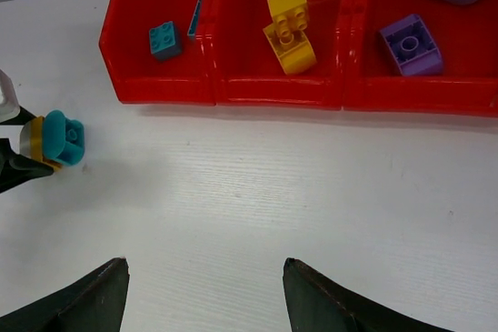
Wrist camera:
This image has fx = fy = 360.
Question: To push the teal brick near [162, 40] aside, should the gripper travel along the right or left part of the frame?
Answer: left

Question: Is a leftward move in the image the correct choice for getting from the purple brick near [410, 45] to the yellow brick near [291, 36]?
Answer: yes

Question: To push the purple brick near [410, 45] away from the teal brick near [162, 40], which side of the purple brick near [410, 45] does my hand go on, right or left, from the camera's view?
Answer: left

